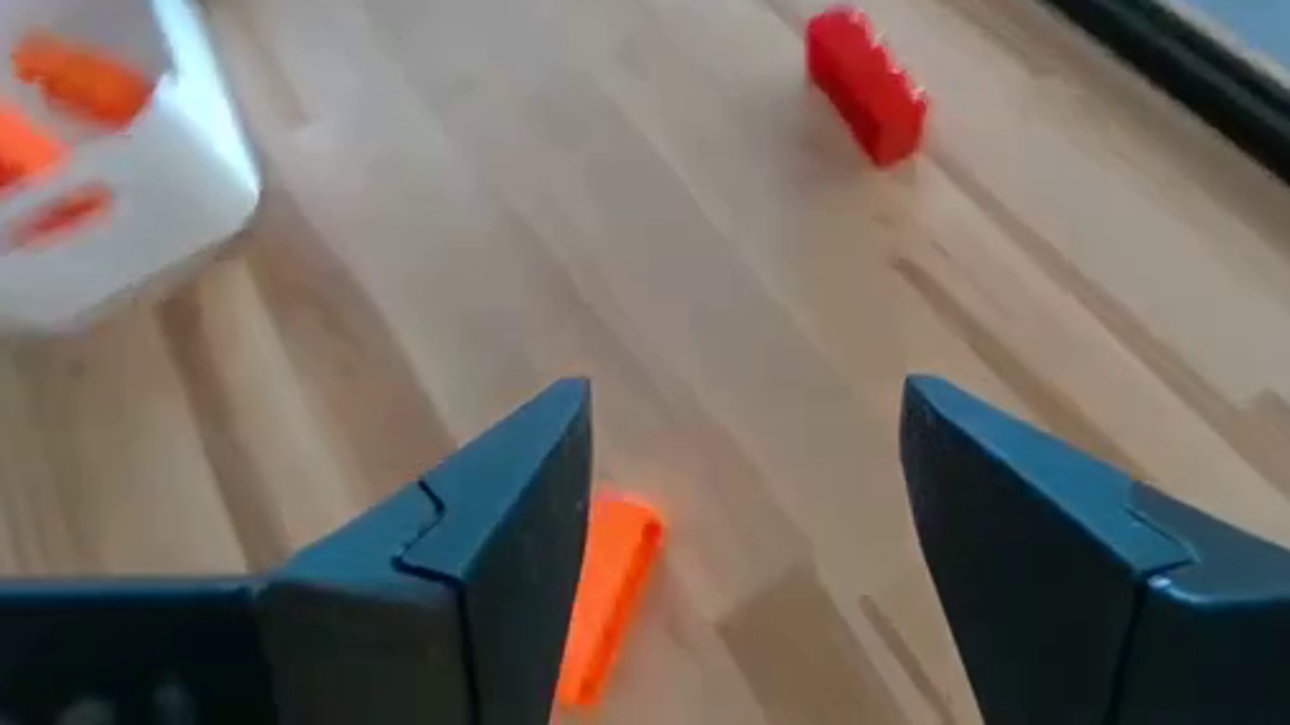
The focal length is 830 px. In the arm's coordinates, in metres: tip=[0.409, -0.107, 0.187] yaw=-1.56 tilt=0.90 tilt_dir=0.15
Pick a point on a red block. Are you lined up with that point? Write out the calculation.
Red block: at (856, 75)
Where the gripper would land if lowered vertically: (807, 616)
Gap right in the image ≈ 0.037 m
Gap up in the image ≈ 0.205 m
Image right, in the arm's axes = (cos(yaw), sin(yaw)) = (cos(-1.56), sin(-1.56)) = (0.011, -1.000)
Image up, in the arm's axes = (-sin(yaw), cos(yaw)) = (1.000, 0.011)
Move = gap right · image right + gap up · image up = 0.037 · (0.011, -1.000) + 0.205 · (1.000, 0.011) = (0.205, -0.035) m
New position = tip + move = (0.409, -0.107) + (0.205, -0.035) = (0.614, -0.142) m
Length of the move = √(0.205² + (-0.035)²) = 0.208 m
Lined up (within 0.02 m)? 0.208 ≥ 0.02, so no
